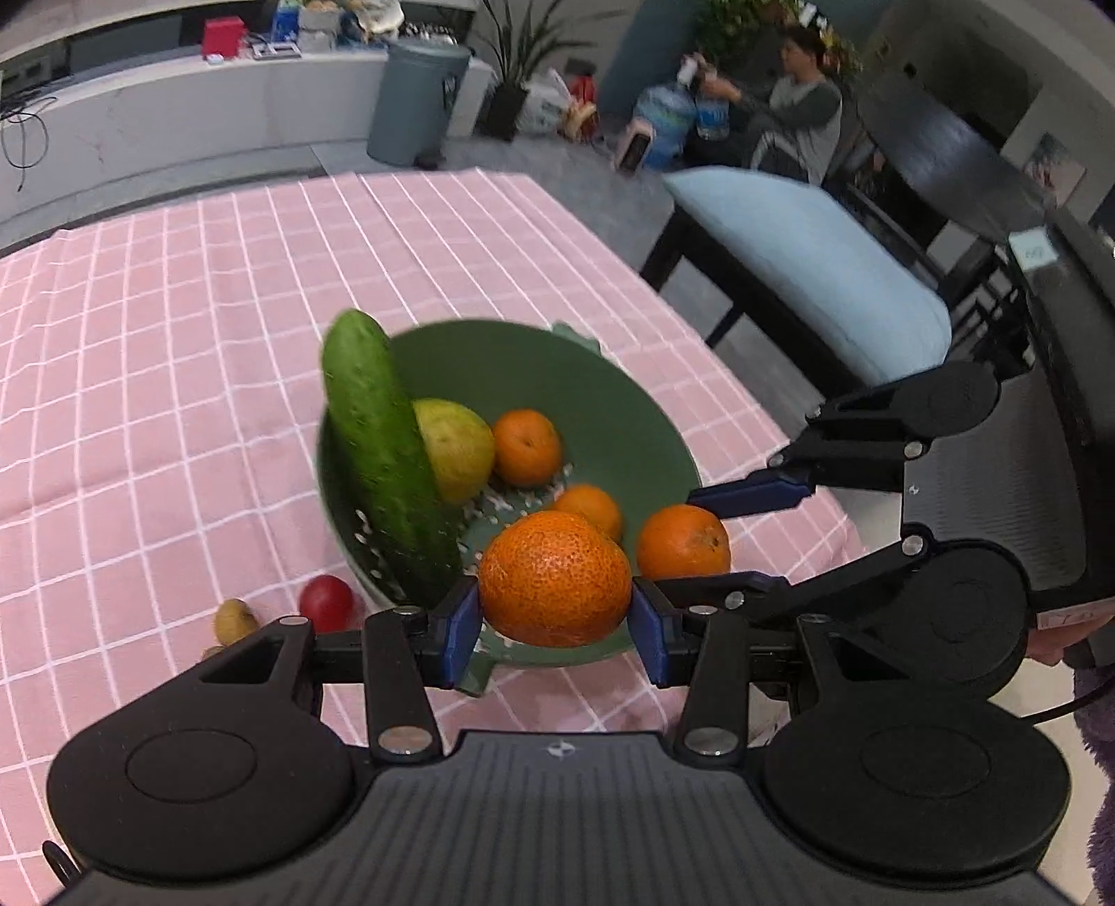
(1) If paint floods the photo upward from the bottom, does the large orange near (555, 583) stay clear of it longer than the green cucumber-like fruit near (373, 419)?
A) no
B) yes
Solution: A
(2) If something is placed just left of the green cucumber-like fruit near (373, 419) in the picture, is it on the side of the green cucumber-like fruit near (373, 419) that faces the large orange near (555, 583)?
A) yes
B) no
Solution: B
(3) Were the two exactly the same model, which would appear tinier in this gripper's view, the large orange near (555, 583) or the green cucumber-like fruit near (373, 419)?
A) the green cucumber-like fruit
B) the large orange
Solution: A
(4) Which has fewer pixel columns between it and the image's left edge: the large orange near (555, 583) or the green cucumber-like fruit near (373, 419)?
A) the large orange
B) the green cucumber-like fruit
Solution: B
